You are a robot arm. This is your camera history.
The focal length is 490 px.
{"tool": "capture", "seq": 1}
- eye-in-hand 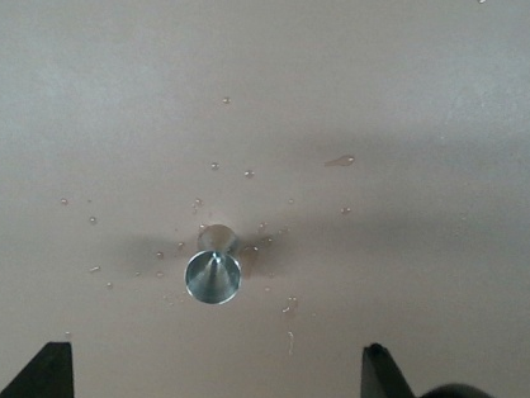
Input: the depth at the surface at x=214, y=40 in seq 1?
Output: It's 49.8 centimetres away.
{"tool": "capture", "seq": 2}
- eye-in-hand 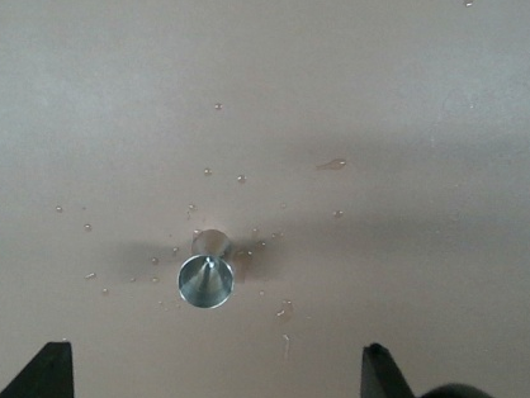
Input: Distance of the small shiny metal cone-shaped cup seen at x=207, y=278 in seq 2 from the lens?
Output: 43.4 centimetres or so.
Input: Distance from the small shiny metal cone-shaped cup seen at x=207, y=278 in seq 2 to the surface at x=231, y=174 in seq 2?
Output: Around 13.4 centimetres, point to point.
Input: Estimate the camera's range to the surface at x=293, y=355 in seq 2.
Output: Somewhere near 56.1 centimetres.
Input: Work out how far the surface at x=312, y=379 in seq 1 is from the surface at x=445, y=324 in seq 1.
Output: 16.3 centimetres
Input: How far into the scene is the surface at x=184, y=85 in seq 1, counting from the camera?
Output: 50.3 centimetres or so.
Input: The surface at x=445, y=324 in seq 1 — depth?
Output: Maybe 56.4 centimetres.
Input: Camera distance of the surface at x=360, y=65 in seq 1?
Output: I'd say 51.1 centimetres.
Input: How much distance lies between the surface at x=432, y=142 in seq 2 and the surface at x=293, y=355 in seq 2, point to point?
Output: Somewhere around 28.2 centimetres.
